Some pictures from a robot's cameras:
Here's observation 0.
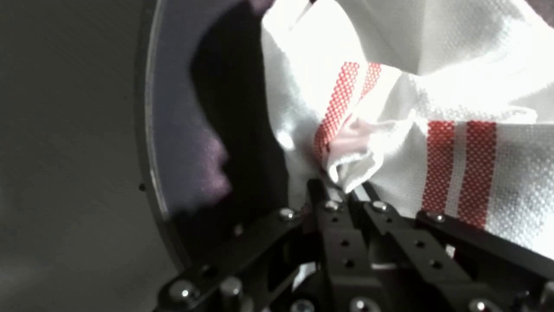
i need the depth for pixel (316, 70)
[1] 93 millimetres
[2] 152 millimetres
2
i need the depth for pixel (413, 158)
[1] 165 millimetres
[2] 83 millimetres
1
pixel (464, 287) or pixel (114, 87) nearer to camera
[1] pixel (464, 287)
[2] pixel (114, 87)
1
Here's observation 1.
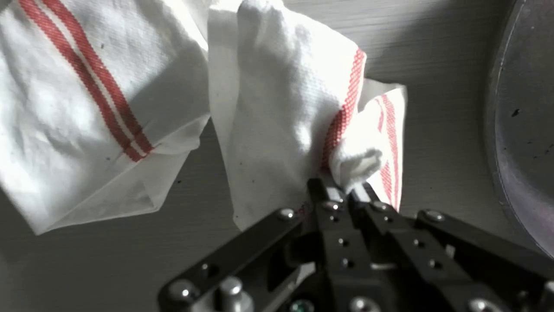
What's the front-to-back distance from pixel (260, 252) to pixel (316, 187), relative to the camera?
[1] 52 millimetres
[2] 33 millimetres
1
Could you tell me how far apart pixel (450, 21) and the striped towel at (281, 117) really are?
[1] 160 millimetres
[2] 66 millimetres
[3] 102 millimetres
1
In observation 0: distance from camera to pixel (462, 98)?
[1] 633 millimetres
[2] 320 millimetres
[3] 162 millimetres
3
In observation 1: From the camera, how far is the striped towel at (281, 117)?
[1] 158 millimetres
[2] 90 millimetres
1
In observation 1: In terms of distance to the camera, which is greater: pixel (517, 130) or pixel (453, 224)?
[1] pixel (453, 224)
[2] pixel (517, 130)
2
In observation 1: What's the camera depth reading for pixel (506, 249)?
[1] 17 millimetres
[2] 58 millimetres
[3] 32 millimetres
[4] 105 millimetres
4
